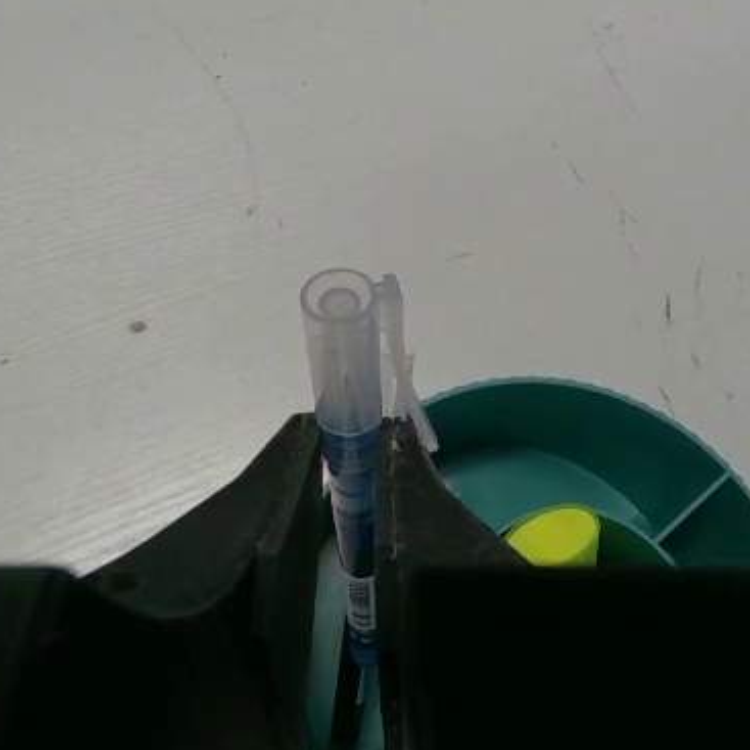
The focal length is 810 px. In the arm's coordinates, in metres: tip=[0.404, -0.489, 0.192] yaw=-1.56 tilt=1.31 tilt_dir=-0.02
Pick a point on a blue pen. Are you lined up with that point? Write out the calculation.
Blue pen: pixel (348, 387)
Going straight down, the gripper lands at: (352, 435)
Gap right in the picture: about -0.002 m
Gap up in the picture: about 0.001 m
Picture right, in the arm's axes = (cos(yaw), sin(yaw)) = (cos(-1.56), sin(-1.56)) = (0.011, -1.000)
Picture up, in the arm's axes = (-sin(yaw), cos(yaw)) = (1.000, 0.011)
Move = gap right * picture right + gap up * picture up = -0.002 * (0.011, -1.000) + 0.001 * (1.000, 0.011) = (0.001, 0.002) m
New position = tip + move = (0.404, -0.489) + (0.001, 0.002) = (0.405, -0.487) m
Distance to move = sqrt(0.001^2 + 0.002^2) = 0.002 m
Lined up (within 0.02 m)? 0.002 < 0.02, so yes
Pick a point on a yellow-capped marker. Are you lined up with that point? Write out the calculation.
Yellow-capped marker: pixel (563, 536)
Going straight down, the gripper lands at: (352, 435)
Gap right in the picture: about 0.055 m
Gap up in the picture: about -0.009 m
Picture right, in the arm's axes = (cos(yaw), sin(yaw)) = (cos(-1.56), sin(-1.56)) = (0.011, -1.000)
Picture up, in the arm's axes = (-sin(yaw), cos(yaw)) = (1.000, 0.011)
Move = gap right * picture right + gap up * picture up = 0.055 * (0.011, -1.000) + (-0.009) * (1.000, 0.011) = (-0.008, -0.055) m
New position = tip + move = (0.404, -0.489) + (-0.008, -0.055) = (0.396, -0.544) m
Distance to move = sqrt((-0.008)^2 + (-0.055)^2) = 0.056 m
Lined up (within 0.02 m)? 0.056 >= 0.02, so no
